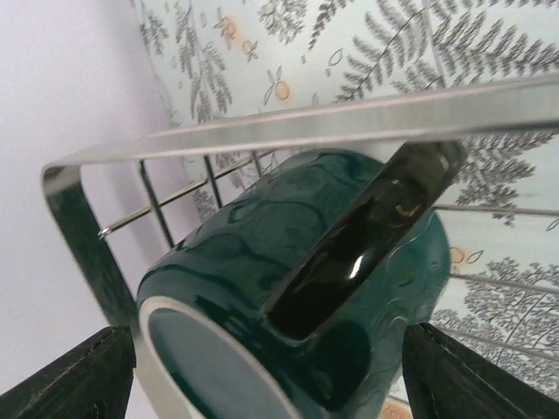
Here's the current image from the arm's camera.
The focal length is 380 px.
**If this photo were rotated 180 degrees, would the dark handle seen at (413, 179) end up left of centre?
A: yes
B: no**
A

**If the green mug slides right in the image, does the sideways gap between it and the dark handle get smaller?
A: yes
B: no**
A

